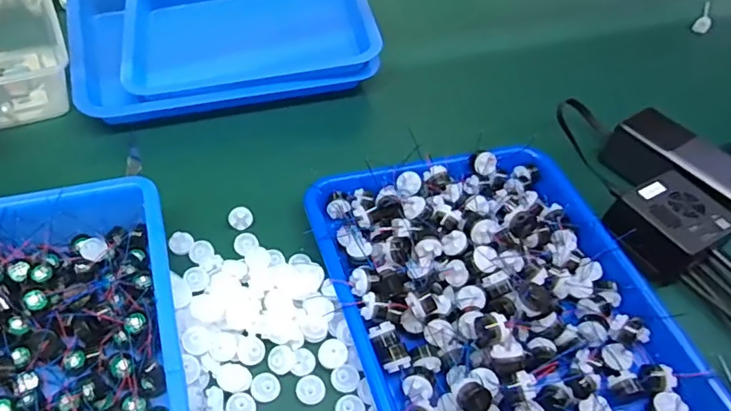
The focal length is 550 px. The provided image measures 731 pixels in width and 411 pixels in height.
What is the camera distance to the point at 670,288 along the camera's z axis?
1.704 ft

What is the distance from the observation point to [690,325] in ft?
1.638

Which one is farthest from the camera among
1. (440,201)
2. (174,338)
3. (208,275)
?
(440,201)

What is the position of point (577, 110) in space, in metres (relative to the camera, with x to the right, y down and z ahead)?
(0.222, -0.099, 0.631)

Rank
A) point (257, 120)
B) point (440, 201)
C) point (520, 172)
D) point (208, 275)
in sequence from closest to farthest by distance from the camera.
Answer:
point (208, 275) → point (440, 201) → point (520, 172) → point (257, 120)

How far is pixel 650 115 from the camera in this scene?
0.591 m

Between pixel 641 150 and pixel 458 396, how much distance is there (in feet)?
1.139

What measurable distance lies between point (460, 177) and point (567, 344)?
0.588ft

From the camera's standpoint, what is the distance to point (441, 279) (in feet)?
1.503

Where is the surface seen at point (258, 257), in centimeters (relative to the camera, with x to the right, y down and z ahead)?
(-9.3, 4.5, 46.2)

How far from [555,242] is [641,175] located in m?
0.145

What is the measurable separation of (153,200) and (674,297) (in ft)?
1.509

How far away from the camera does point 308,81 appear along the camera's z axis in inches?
25.24

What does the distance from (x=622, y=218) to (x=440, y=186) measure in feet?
0.537

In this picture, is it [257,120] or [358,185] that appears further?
[257,120]

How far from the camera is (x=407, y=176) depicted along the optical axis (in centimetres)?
51.4

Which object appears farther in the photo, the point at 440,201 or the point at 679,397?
the point at 440,201

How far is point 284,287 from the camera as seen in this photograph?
0.439m

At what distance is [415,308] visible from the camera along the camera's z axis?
16.46 inches

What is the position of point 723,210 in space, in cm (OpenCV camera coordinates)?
(30.8, 0.7, 52.0)

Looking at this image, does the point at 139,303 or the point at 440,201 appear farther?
the point at 440,201

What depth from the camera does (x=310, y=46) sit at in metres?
0.679

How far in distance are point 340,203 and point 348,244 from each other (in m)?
0.052
